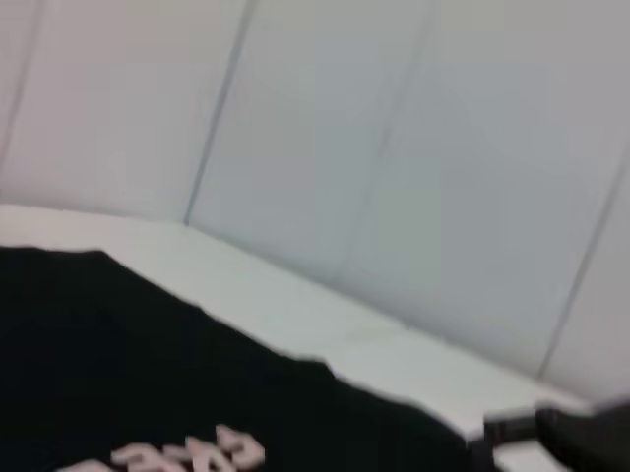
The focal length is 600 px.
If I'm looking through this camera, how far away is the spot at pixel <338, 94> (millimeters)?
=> ~1080 mm
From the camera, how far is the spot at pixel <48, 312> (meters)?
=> ~0.577 m
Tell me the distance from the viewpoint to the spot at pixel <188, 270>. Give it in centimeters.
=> ~89.6 cm
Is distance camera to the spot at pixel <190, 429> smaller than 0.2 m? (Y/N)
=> N
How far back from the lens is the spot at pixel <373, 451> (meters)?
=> ~0.489 m
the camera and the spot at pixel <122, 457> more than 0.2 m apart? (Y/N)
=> Y
